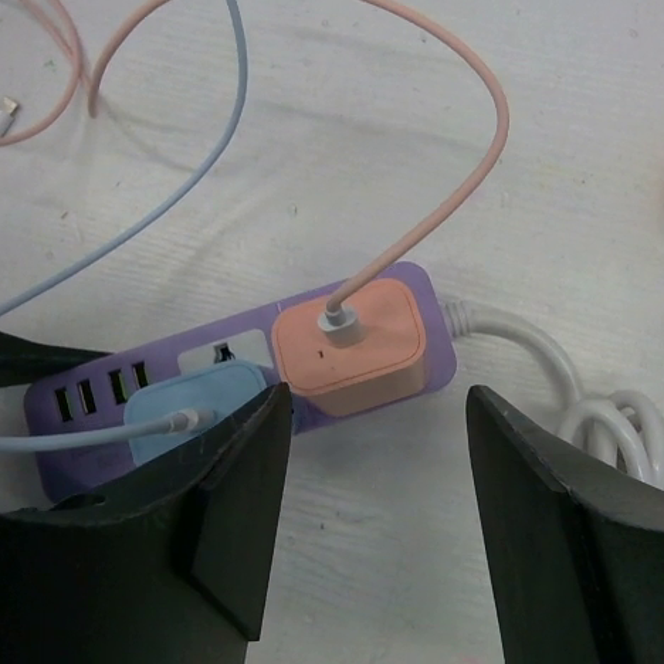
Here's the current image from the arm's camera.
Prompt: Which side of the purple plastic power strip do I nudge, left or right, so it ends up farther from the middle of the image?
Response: right

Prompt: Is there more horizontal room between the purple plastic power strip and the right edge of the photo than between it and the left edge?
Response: yes

